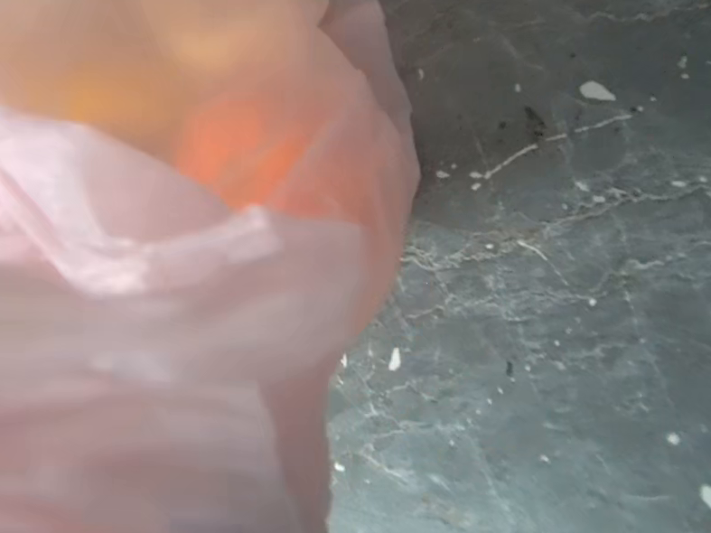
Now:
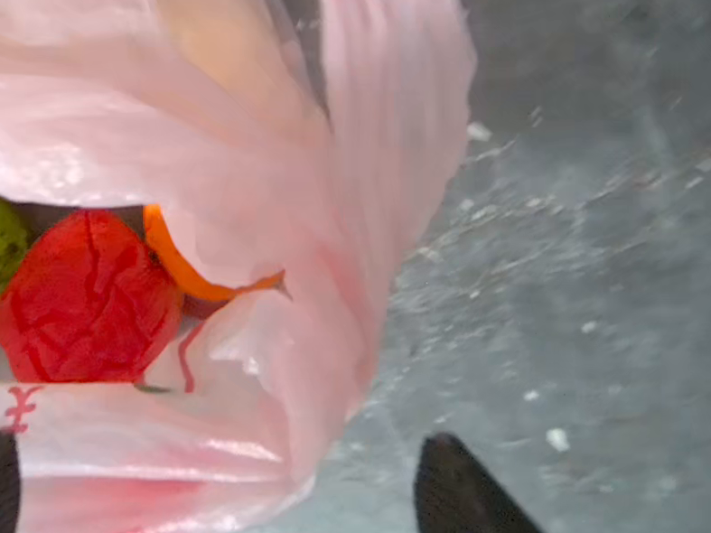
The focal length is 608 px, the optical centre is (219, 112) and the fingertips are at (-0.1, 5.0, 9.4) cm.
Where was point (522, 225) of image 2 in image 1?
[662, 213]
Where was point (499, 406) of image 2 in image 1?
[627, 449]
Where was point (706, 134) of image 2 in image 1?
out of view
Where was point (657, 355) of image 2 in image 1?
out of view
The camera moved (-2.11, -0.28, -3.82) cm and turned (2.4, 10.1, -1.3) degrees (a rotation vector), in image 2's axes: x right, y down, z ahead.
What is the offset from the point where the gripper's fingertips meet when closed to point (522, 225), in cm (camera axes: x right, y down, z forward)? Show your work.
In image 1: (662, 213)
Lens distortion: small, but non-square pixels can throw off triangulation
Depth by eye: about 23.0 cm
Right of the camera: about 11.5 cm
Down from the camera: about 4.0 cm
From the fingertips = (right, down, depth) - fingertips = (11.5, 4.0, 23.0) - (-0.1, 5.0, 9.4) = (11.6, -1.0, 13.6) cm
Between the fingers? no
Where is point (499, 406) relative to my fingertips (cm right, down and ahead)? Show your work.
In image 1: (627, 449)
Lens distortion: small
Corrected for the turn = (627, 449) rotated by (-2.4, -10.1, 1.3) degrees = (487, 457)
Disparity in y = 457 - 406 = 51 px
Pixels from centre = 457 - 112 = 345 px
Depth = (focal length * move down - pixels from centre * move ahead) / disparity = (608 * (-0.28) - 345 * (-3.82)) / 51 = (-170.24 - (-1317.9)) / 51 = 1147.66 / 51 = 22.5 cm
Right of the camera: about 10.4 cm
Down from the camera: about 10.2 cm
From the fingertips = (right, down, depth) - fingertips = (10.4, 10.2, 22.5) - (-0.1, 5.0, 9.4) = (10.5, 5.2, 13.1) cm
Between the fingers? no
